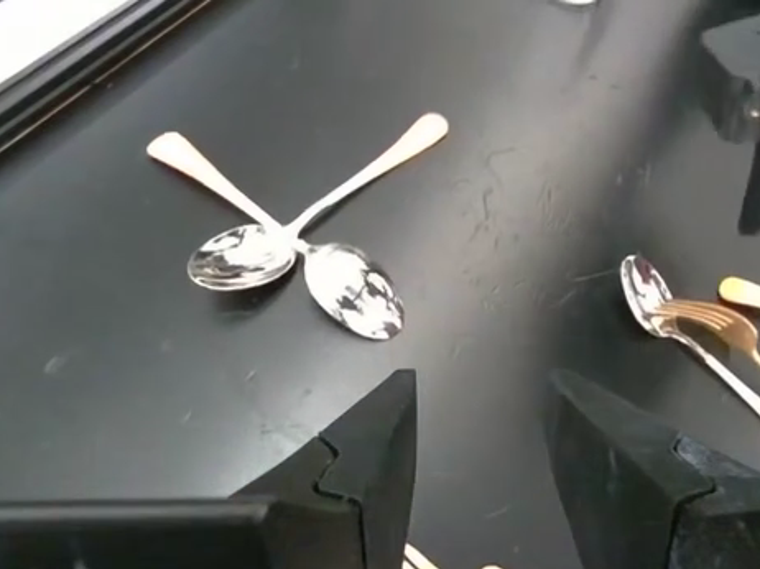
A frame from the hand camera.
[INFO] measured fingertip distance to the gold fork at [703, 313] (inches): 10.6
[INFO] the spoon at [645, 286] approach depth from the gripper tips (inches): 9.0
[INFO] the spoon at [645, 286] horizontal side vs hand: right
[INFO] gripper lateral delta to the gold utensil at [421, 568] (inches): left by 0.6
[INFO] gripper advance to level with the gold utensil at [421, 568] (inches): 4.0
